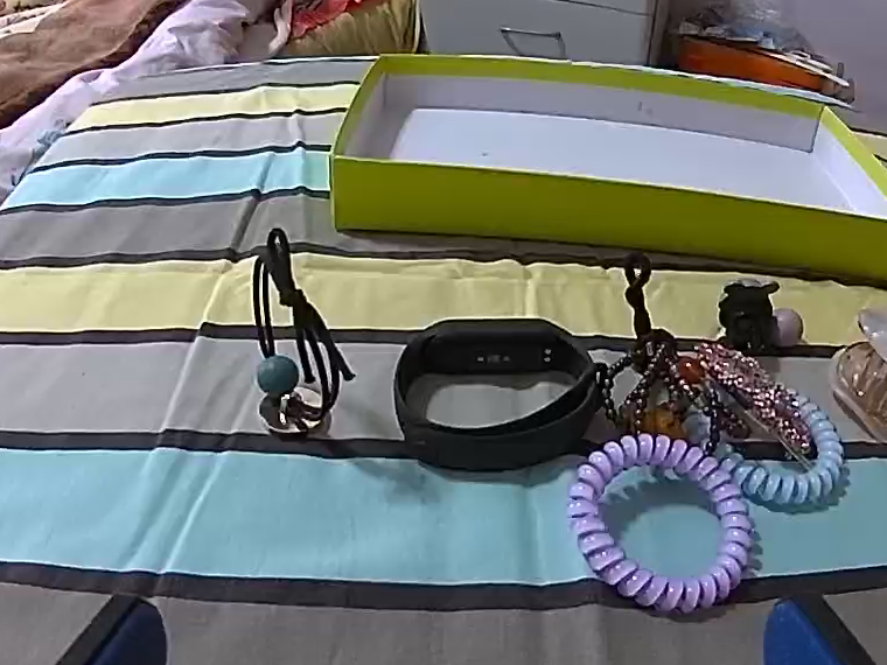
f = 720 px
Which is farther from the spot the photo was taken from, the brown blanket @ <42, 12> or the bead @ <276, 375>?
a) the bead b) the brown blanket
b)
Depth estimate for the black wristband, please.
a) 505 millimeters b) 236 millimeters
b)
Find the true width of the black wristband.
a) 30 millimeters b) 65 millimeters
b)
Could you estimate how far the lime-green box is from the camera?
a) 1500 millimeters b) 365 millimeters c) 3041 millimeters d) 740 millimeters
b)
